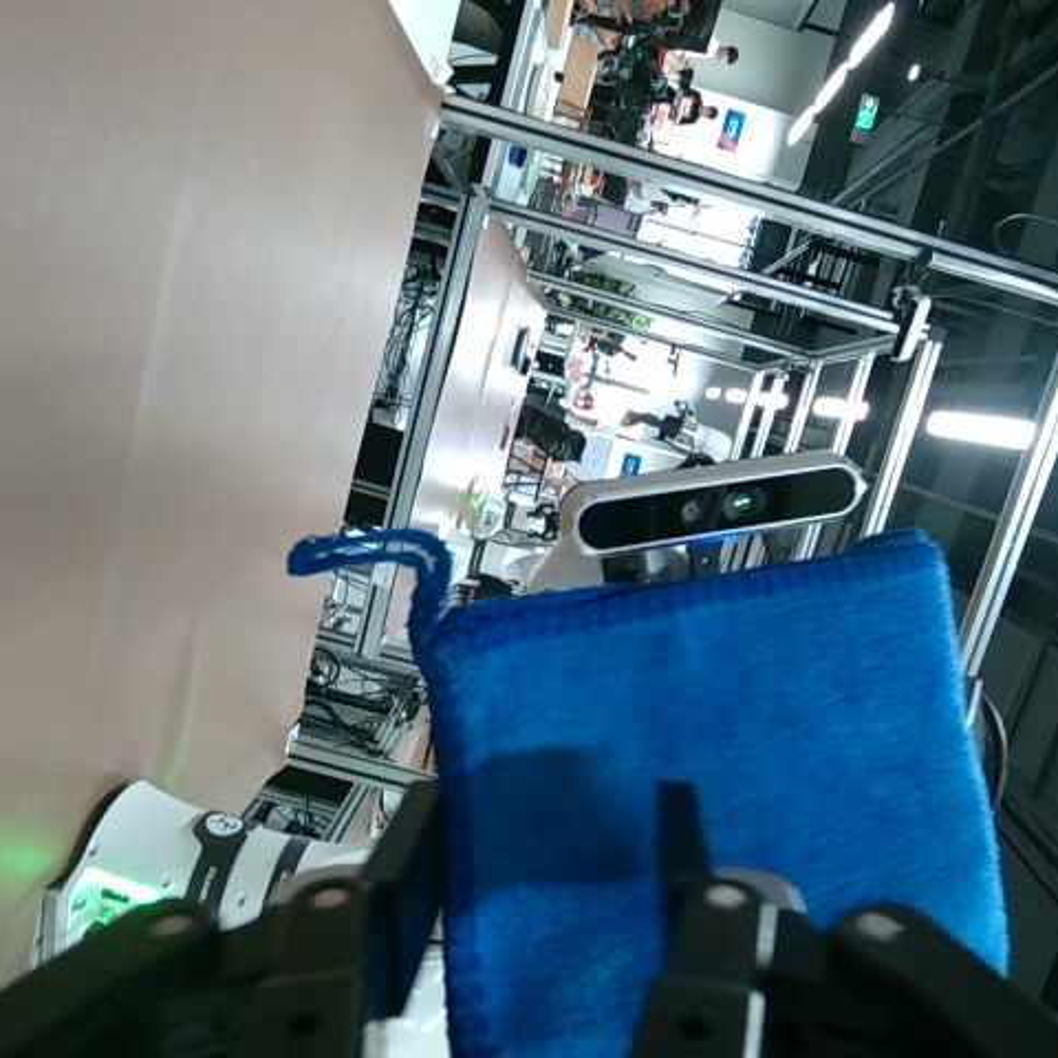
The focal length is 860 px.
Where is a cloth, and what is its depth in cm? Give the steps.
Pixel: (796, 693)
Edge pixels: (445, 807), (972, 755)
Apparent span = sqrt((972 - 445)**2 + (807 - 755)**2) = 530 px
Real span ~ 10.3 cm
Distance from the camera = focal length * real span / apparent span = 860 * 10.3 / 530 = 16.7 cm
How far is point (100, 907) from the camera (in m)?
0.804
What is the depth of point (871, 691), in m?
0.167
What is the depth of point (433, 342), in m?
2.050
